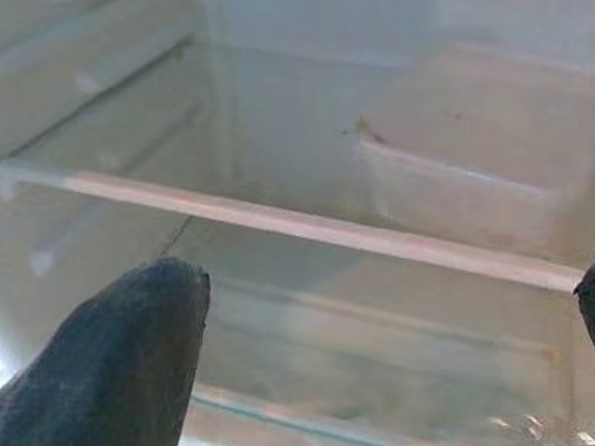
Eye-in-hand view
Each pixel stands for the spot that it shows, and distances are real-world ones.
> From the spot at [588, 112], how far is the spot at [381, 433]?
About 280 mm
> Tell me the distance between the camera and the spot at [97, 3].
About 430 mm
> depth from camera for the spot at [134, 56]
About 475 mm
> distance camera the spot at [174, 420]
About 90 mm
